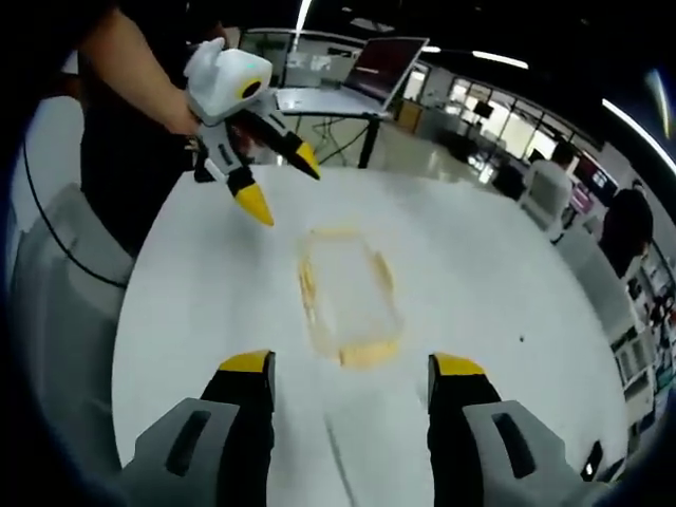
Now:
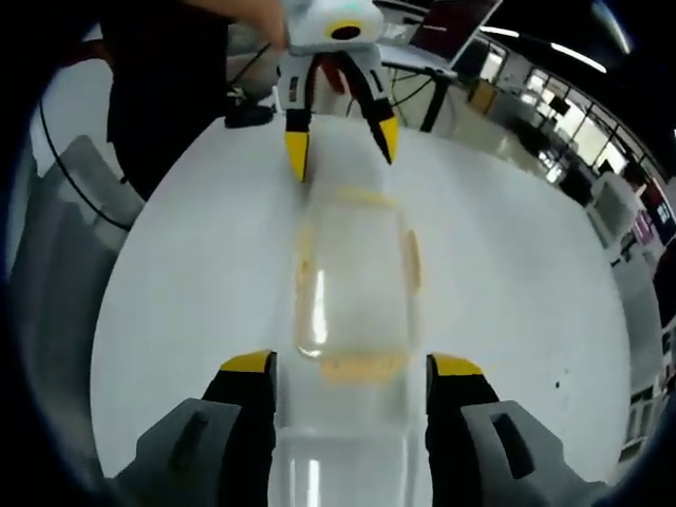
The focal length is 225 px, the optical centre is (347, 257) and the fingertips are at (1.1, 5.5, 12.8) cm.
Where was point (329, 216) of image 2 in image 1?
[315, 251]
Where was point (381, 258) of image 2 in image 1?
[360, 275]
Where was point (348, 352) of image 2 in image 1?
[356, 343]
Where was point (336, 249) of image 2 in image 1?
[326, 276]
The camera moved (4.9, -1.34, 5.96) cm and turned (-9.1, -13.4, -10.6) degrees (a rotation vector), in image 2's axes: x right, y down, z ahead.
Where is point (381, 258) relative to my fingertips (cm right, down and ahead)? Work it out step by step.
Match in image 1: (360, 275)
Lens distortion: small
With the camera's turn undone = (360, 275) rotated by (9.1, 13.4, 10.6) degrees = (414, 246)
Disparity in x = 414 - 381 = 33 px
Pixels from centre = 414 - 347 = 67 px
Depth = (focal length * move right - pixels from centre * move ahead) / disparity = (225 * 4.9 - 67 * 5.96) / 33 = (1102.5 - 399.32) / 33 = 703.18 / 33 = 21.3 cm
Right of the camera = (x - centre x) * depth / focal length = (381 - 347) * 21.3 / 225 = 3.2 cm
Down from the camera = (y - centre y) * depth / focal length = (258 - 257) * 21.3 / 225 = 0.1 cm
Offset = (right, down, depth) - fingertips = (3.2, 0.1, 21.3) - (1.1, 5.5, 12.8) = (2.1, -5.4, 8.5) cm
Between the fingers? no
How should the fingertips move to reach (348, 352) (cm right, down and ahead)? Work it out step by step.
Match in image 1: (356, 343)
Lens distortion: small
With the camera's turn undone = (356, 343) rotated by (9.1, 13.4, 10.6) degrees = (396, 311)
Disparity in x = 396 - 348 = 48 px
Pixels from centre = 396 - 347 = 49 px
Depth = (focal length * move right - pixels from centre * move ahead) / disparity = (225 * 4.9 - 49 * 5.96) / 48 = (1102.5 - 292.04) / 48 = 810.46 / 48 = 16.9 cm
Right of the camera ≈ 0.1 cm
Down from the camera ≈ 7.5 cm
Offset = (right, down, depth) - fingertips = (0.1, 7.5, 16.9) - (1.1, 5.5, 12.8) = (-1.0, 2.0, 4.1) cm
Between the fingers? no
